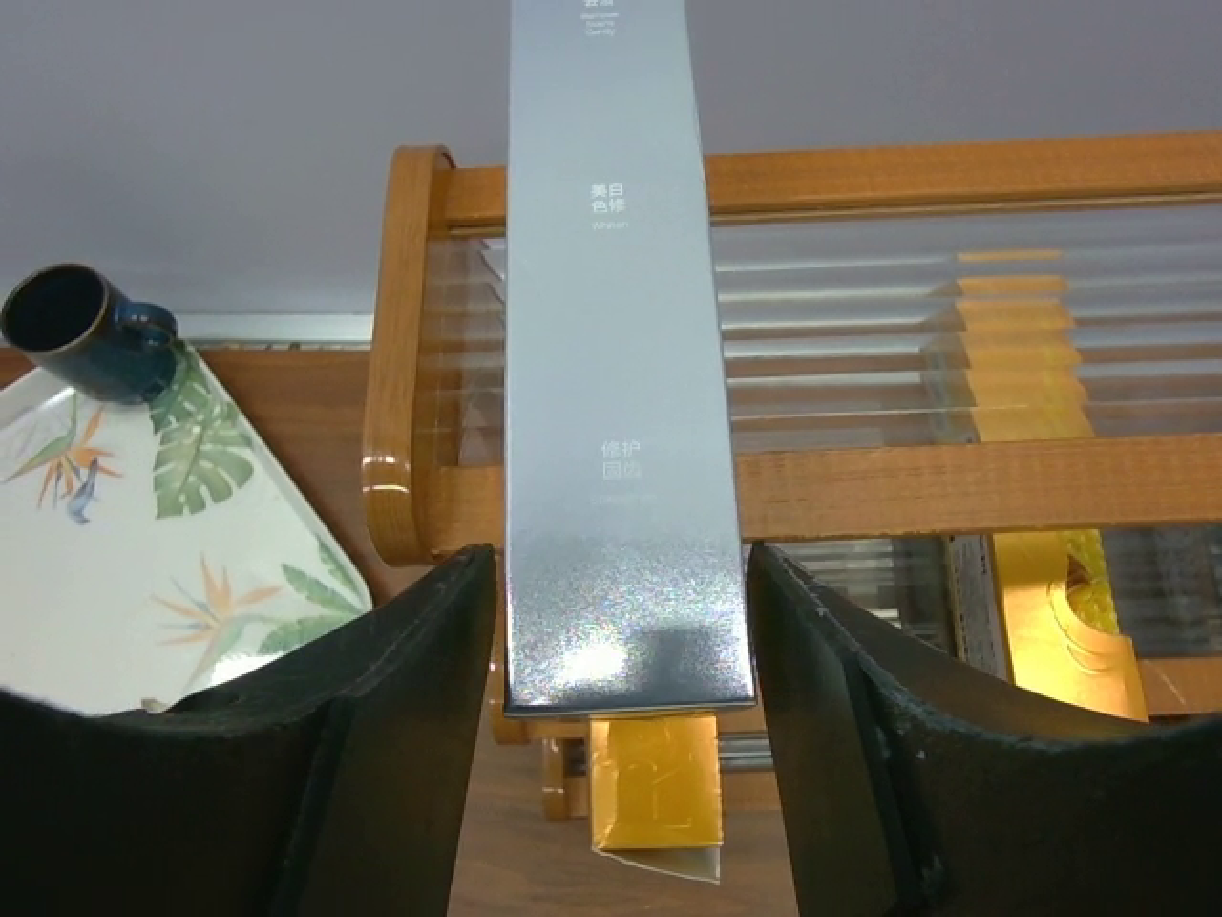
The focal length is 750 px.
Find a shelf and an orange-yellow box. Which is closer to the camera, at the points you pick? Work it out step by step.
Shelf: pixel (915, 176), depth ≈ 18.9 cm
Orange-yellow box: pixel (655, 793), depth ≈ 22.5 cm
Comparison: 18.9 < 22.5
Closer: shelf
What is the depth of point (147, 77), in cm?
34.8
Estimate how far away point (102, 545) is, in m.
0.467
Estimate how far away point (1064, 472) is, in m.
0.163
